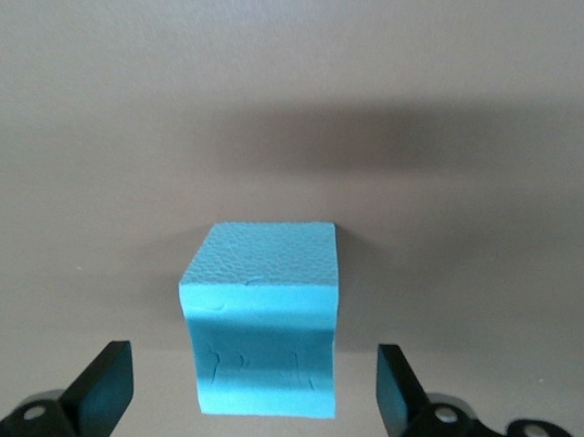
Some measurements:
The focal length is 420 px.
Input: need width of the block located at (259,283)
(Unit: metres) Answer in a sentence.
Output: The block located at (259,283) has a width of 0.059 metres.
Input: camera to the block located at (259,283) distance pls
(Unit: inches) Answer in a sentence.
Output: Along the camera's viewing axis, the block located at (259,283) is 6.3 inches out.
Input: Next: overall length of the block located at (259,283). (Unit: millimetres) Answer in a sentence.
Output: The length of the block located at (259,283) is about 86 millimetres.
